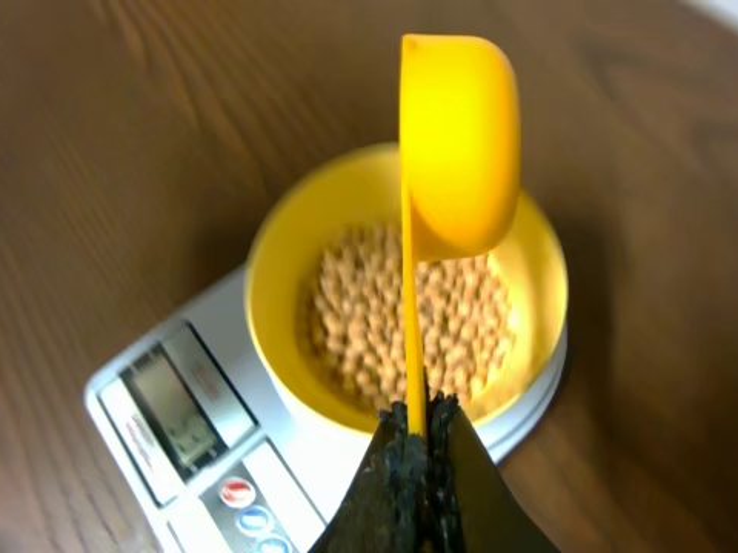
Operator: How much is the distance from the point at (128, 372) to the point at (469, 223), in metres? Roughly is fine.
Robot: Straight line: 0.20 m.
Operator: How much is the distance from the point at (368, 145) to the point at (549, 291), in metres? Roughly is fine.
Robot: Straight line: 0.17 m.
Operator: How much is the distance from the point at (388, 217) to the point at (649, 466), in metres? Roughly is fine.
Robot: Straight line: 0.17 m.
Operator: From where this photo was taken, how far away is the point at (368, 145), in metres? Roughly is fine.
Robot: Maybe 0.32 m.
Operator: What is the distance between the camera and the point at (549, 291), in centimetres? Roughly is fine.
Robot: About 18 cm from the camera.
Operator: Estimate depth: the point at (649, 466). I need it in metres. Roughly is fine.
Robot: 0.23 m or so.
